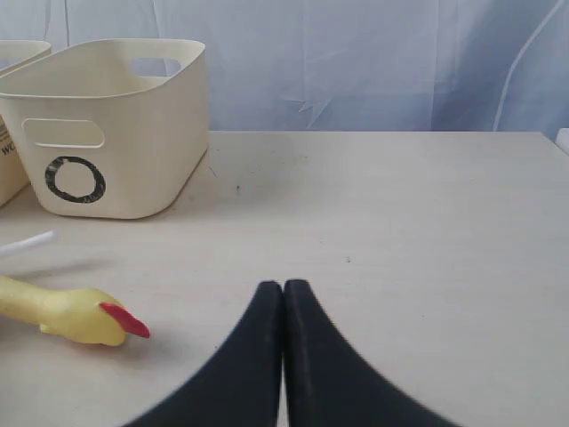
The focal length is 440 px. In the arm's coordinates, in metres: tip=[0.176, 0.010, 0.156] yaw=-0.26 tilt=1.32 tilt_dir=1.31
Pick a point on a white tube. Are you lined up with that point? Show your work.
White tube: at (20, 246)
Spot straight below the gripper: below the image
Offset right in the image ≈ -0.237 m
Offset up in the image ≈ 0.227 m
Image right, in the arm's axes = (cos(yaw), sin(yaw)) = (cos(-0.26), sin(-0.26)) = (0.966, -0.257)
Image up, in the arm's axes = (-sin(yaw), cos(yaw)) = (0.257, 0.966)
Move = offset right * image right + offset up * image up = -0.237 * (0.966, -0.257) + 0.227 * (0.257, 0.966) = (-0.171, 0.280) m
Goal = tip + move = (0.176, 0.010) + (-0.171, 0.280) = (0.005, 0.290) m
Length of the move = sqrt((-0.171)^2 + 0.280^2) = 0.328 m
Lined up (within 0.02 m)? 0.328 >= 0.02, so no
